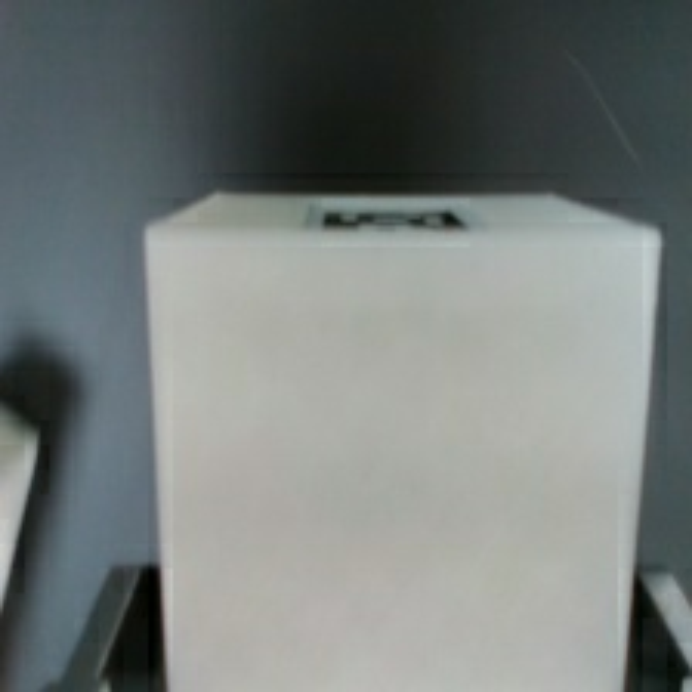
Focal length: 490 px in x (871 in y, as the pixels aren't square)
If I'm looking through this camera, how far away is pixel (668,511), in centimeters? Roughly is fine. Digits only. 16
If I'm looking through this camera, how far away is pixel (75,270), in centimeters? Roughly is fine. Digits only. 14
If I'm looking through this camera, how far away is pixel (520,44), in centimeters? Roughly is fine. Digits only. 14
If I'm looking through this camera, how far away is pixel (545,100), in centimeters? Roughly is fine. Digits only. 14
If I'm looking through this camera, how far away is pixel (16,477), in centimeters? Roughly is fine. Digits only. 15
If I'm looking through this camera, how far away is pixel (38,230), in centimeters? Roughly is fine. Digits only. 14
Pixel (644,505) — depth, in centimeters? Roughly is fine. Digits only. 16
